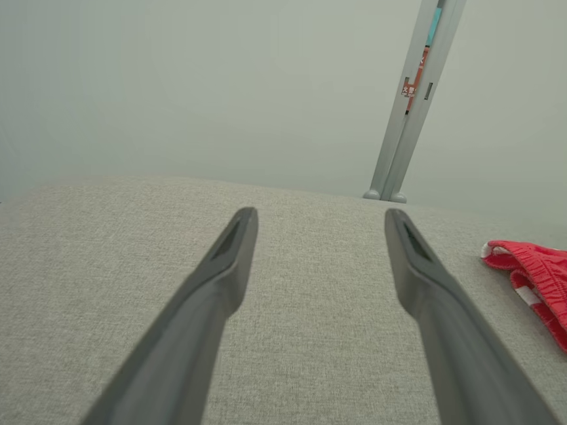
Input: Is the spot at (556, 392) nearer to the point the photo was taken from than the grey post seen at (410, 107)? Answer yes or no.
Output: Yes
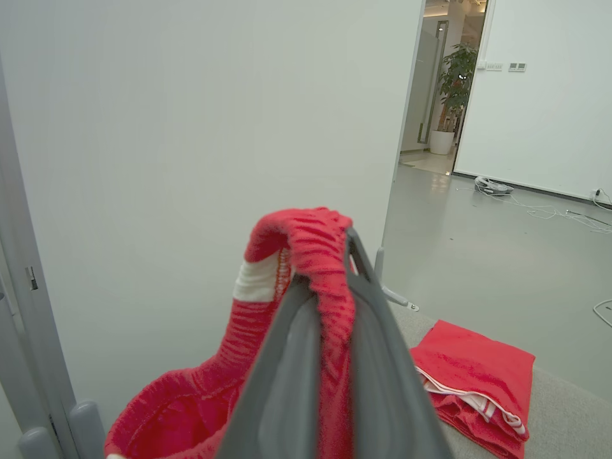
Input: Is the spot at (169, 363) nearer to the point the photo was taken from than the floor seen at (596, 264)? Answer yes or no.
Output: Yes
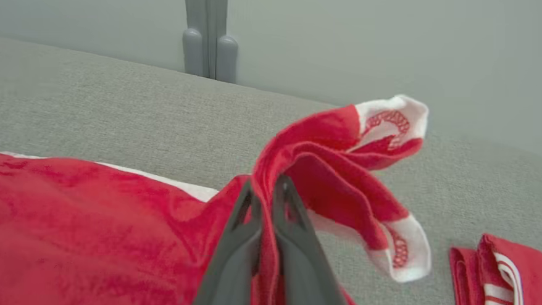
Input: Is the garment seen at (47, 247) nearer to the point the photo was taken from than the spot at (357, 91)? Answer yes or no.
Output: Yes
